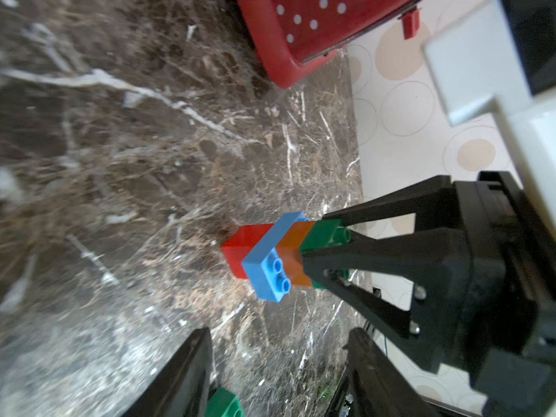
- Give me the direct distance from the point at x=187, y=204 to the point at x=502, y=206.
a: 14.7 inches
b: 20.9 inches
c: 10.3 inches
d: 7.2 inches
- d
- Find out if the point at x=502, y=206 is farther than 3 inches from the camera
a: Yes
b: No
- a
- What's the 3D distance the point at x=124, y=54 to the point at x=147, y=150?
a: 1.0 inches
b: 2.1 inches
- b
- am i right that the point at x=201, y=349 is further from camera than the point at x=124, y=54
a: Yes
b: No
- b
